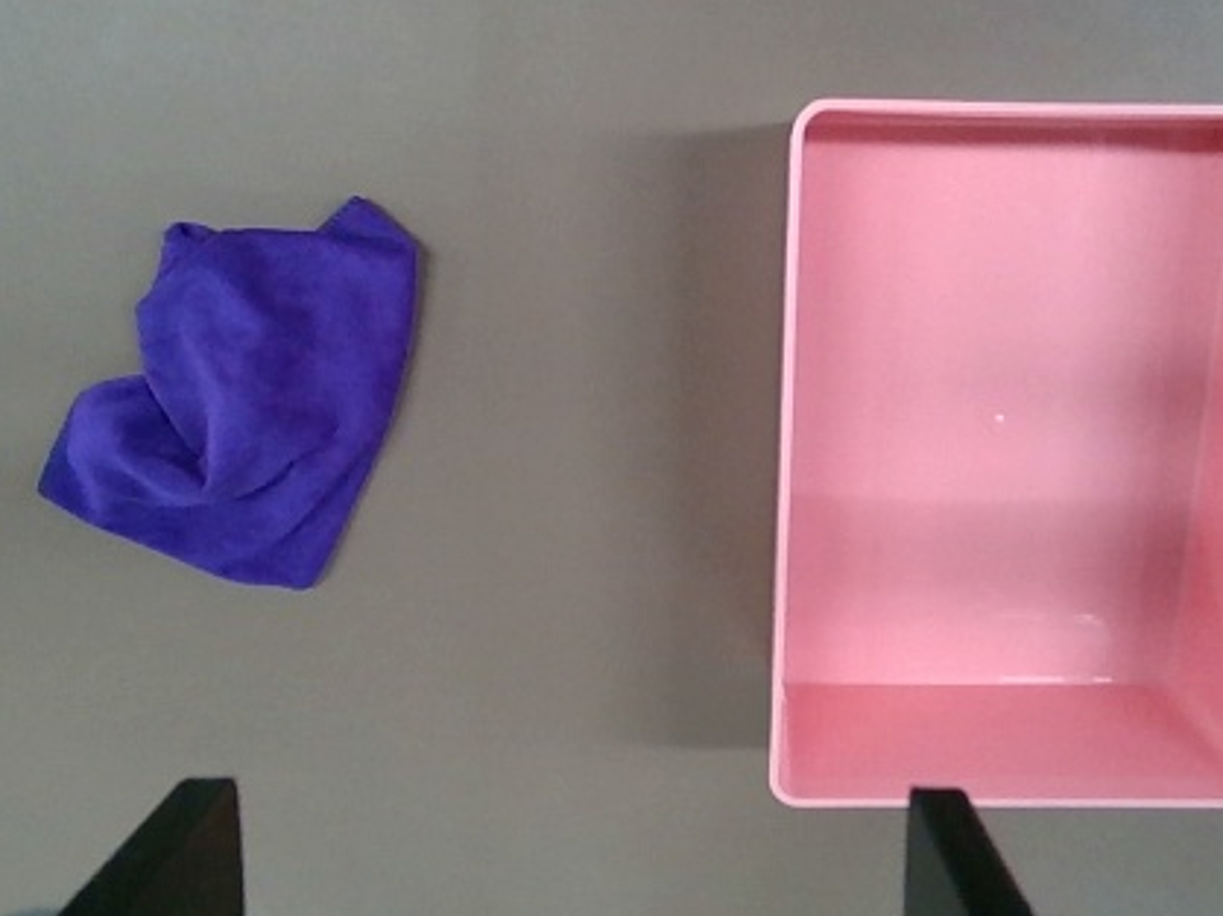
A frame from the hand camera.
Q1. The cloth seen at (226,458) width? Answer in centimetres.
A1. That'd be about 13.3 centimetres.

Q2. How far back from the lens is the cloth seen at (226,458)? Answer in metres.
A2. The camera is 0.551 metres from the cloth seen at (226,458).

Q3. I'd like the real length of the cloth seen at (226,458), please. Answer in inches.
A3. About 7.5 inches, I think.

